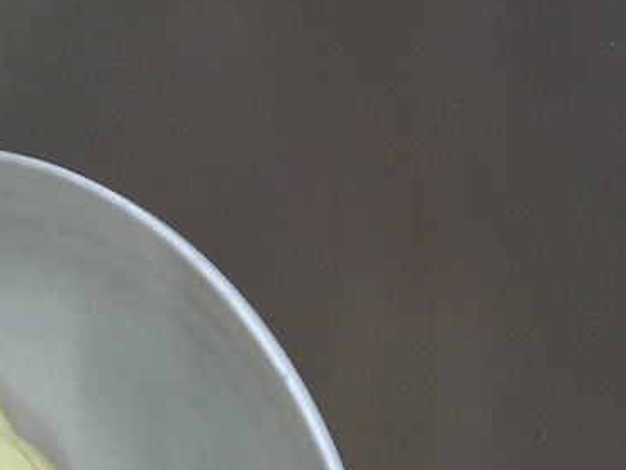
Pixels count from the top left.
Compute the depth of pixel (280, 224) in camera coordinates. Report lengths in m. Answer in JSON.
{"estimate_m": 0.350}

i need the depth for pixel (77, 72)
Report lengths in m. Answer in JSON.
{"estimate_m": 0.403}

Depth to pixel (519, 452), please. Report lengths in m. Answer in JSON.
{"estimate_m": 0.304}

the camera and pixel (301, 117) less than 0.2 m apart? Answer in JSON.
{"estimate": false}

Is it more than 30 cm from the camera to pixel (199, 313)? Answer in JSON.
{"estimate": false}

